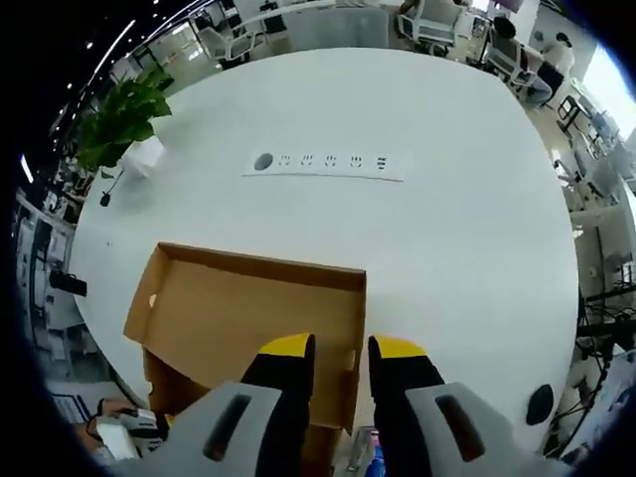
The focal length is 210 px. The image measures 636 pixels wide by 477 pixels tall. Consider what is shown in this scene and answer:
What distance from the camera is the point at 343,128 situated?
0.357m

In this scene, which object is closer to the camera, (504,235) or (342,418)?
(342,418)

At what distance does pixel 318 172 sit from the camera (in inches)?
13.00

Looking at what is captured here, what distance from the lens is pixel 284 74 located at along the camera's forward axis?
46.6 centimetres

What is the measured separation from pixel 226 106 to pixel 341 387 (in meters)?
0.683

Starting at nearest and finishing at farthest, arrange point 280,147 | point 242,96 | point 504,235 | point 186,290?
point 186,290, point 504,235, point 280,147, point 242,96

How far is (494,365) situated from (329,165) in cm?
42.2

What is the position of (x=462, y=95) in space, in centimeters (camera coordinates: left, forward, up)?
(-33.8, 37.0, 38.7)

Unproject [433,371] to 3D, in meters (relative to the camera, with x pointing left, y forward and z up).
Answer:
(-0.040, 0.065, -0.051)

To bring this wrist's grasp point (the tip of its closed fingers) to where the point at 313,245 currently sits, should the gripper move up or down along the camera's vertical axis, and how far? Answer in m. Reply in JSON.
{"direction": "up", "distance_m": 0.051}

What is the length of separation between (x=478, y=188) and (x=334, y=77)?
1.464ft

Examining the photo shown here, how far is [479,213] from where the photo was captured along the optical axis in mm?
278

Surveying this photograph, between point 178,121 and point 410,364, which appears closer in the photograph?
point 410,364

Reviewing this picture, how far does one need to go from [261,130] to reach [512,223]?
1.716 feet

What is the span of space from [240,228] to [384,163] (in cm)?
25.8

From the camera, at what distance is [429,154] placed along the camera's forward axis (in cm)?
31.9

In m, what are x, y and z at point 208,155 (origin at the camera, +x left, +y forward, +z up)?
(0.290, 0.389, 0.201)

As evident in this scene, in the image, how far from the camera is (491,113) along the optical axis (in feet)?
1.132

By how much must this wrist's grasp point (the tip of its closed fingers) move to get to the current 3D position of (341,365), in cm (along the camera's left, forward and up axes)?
(0.4, 5.9, -6.9)

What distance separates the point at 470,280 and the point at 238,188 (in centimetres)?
40.9

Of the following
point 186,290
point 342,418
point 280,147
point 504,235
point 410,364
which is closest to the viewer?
point 410,364

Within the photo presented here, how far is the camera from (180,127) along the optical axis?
1.540 ft

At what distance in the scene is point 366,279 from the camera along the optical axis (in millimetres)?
201

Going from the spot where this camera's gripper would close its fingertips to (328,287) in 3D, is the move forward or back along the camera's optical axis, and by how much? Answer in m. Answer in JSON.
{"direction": "forward", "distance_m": 0.101}

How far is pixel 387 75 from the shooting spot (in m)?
0.412

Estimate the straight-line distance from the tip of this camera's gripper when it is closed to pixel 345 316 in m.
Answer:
0.088
